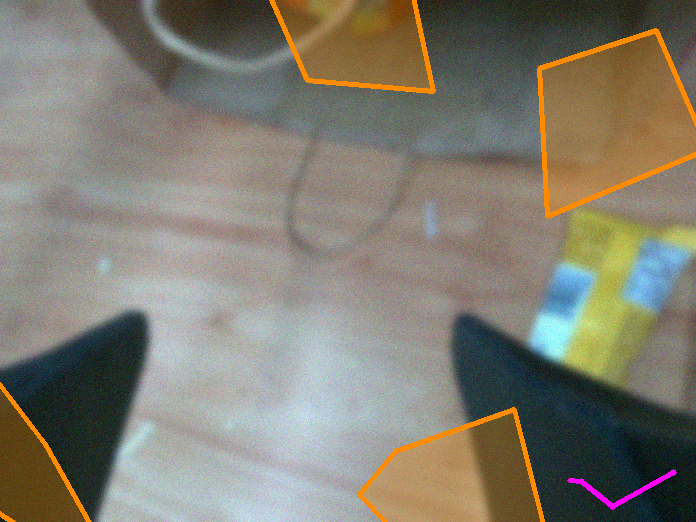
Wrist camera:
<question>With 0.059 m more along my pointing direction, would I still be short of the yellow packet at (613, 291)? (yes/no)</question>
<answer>Yes</answer>
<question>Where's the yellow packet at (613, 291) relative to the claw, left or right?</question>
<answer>Right</answer>
